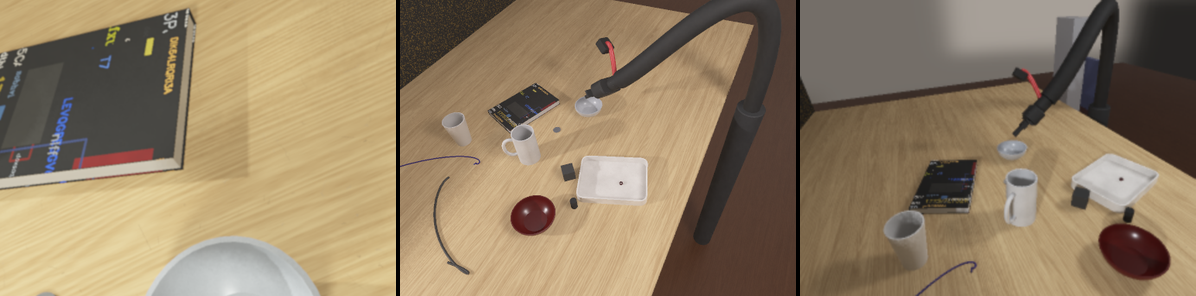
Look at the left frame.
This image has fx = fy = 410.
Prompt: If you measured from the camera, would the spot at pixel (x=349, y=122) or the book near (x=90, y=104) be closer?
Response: the spot at pixel (x=349, y=122)

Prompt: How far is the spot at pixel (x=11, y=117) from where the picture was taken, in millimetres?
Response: 345 millimetres, roughly.

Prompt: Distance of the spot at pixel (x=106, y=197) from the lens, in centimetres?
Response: That's 29.4 centimetres.

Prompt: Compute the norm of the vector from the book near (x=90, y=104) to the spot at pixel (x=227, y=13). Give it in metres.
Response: My estimate is 0.138 metres.

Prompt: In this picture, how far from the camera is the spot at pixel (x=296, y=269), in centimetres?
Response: Its depth is about 19.2 centimetres.

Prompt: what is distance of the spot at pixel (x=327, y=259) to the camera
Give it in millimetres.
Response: Approximately 222 millimetres.

